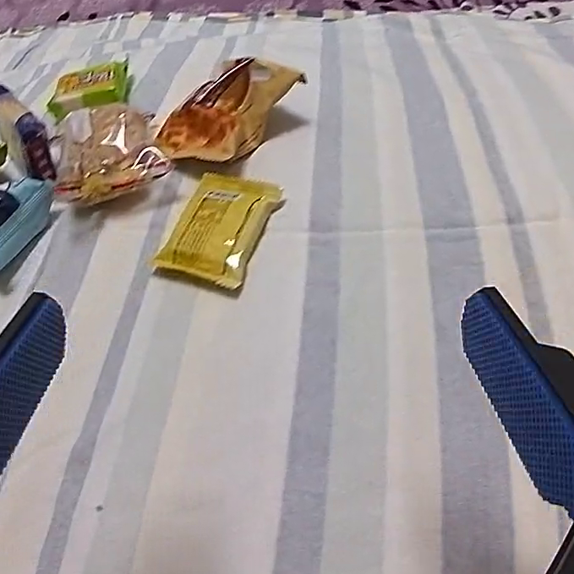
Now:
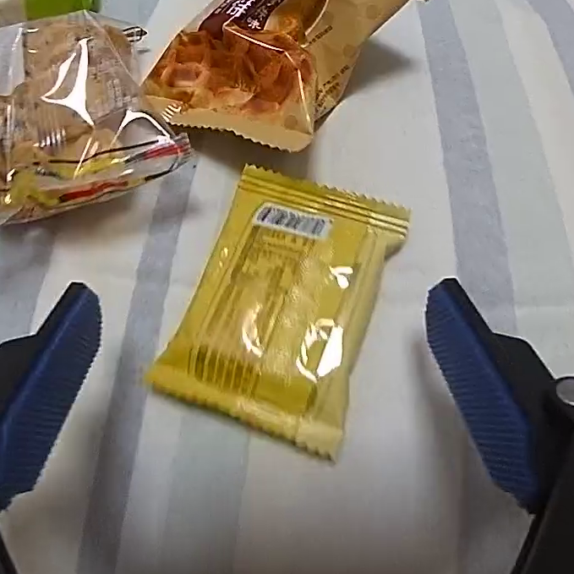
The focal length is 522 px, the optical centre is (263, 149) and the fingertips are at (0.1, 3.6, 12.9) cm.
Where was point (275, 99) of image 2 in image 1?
[217, 140]
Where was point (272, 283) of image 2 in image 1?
[210, 219]
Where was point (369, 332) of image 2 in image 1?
[259, 244]
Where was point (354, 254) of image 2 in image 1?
[250, 207]
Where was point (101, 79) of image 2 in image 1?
[130, 133]
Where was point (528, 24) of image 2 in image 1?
[390, 91]
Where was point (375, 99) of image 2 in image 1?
[282, 141]
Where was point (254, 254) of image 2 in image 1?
[202, 208]
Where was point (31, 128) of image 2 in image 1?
[95, 157]
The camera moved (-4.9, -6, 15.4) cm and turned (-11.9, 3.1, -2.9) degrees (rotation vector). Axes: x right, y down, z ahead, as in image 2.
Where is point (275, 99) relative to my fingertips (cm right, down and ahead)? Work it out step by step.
Match in image 1: (217, 140)
Lens distortion: small
With the camera's turn undone = (217, 140) rotated by (11.9, -3.1, 2.9) degrees = (190, 26)
Parallax in x = 190 - 275 = -85 px
Pixels from centre = 190 - 263 = -73 px
Depth = (focal length * move right - pixels from centre * move ahead) / parallax = (522 * (-4.9) - (-73) * 15.4) / (-85) = (-2557.8 - (-1124.2)) / (-85) = -1433.6 / (-85) = 16.9 cm
Right of the camera = (x - centre x) * depth / focal length = (275 - 263) * 16.9 / 522 = 0.4 cm
Down from the camera = (y - centre y) * depth / focal length = (99 - 149) * 16.9 / 522 = -1.6 cm
From the fingertips = (right, down, depth) - fingertips = (0.4, -1.6, 16.9) - (0.1, 3.6, 12.9) = (0.3, -5.2, 4.0) cm
Would closing now pinch that exact spot? no
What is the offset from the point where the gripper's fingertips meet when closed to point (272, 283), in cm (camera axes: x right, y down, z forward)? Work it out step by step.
Match in image 1: (210, 219)
Lens distortion: small
With the camera's turn undone = (210, 219) rotated by (11.9, -3.1, 2.9) degrees = (181, 107)
Parallax in y = 107 - 283 = -176 px
Pixels from centre = 107 - 149 = -42 px
Depth = (focal length * move down - pixels from centre * move ahead) / parallax = (522 * (-6) - (-42) * 15.4) / (-176) = (-3132 - (-646.8)) / (-176) = -2485.2 / (-176) = 14.1 cm
Right of the camera = (x - centre x) * depth / focal length = (272 - 263) * 14.1 / 522 = 0.2 cm
Down from the camera = (y - centre y) * depth / focal length = (283 - 149) * 14.1 / 522 = 3.6 cm
From the fingertips = (right, down, depth) - fingertips = (0.2, 3.6, 14.1) - (0.1, 3.6, 12.9) = (0.1, 0.0, 1.2) cm
Would closing now pinch that exact spot? maybe
